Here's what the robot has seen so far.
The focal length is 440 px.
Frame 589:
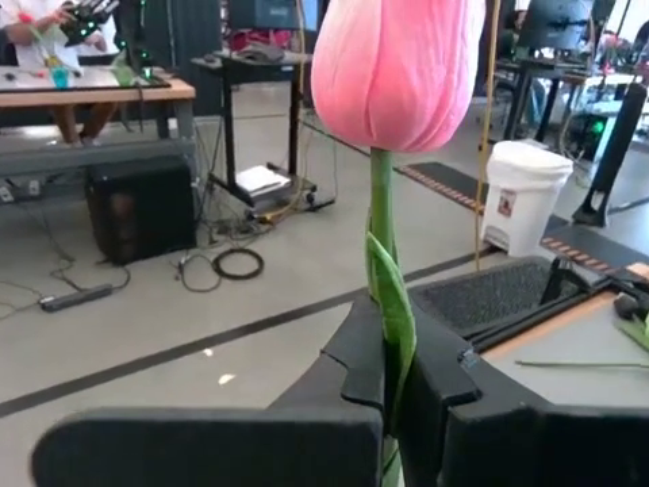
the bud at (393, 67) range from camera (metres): 0.08
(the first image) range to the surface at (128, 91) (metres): 2.22
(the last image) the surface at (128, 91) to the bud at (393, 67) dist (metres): 2.46
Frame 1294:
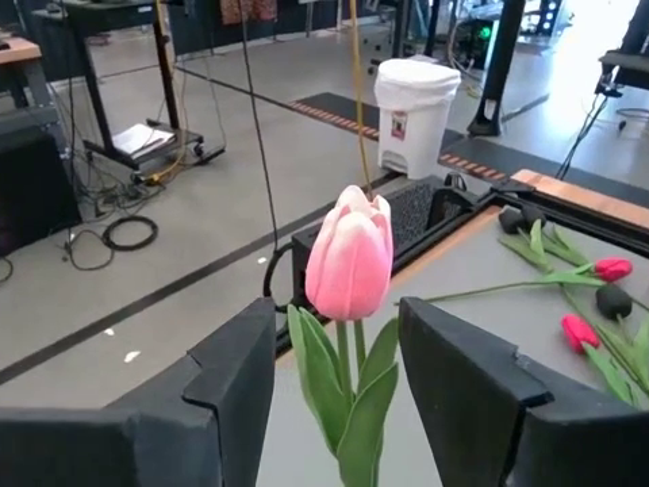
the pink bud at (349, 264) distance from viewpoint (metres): 0.16
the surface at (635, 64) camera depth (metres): 1.11
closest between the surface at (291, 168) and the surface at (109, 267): surface at (109, 267)
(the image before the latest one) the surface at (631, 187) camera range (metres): 3.75
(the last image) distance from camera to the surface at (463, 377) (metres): 0.07
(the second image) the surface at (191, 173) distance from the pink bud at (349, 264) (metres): 2.74
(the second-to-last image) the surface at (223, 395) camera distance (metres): 1.61
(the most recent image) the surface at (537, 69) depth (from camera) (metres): 4.56
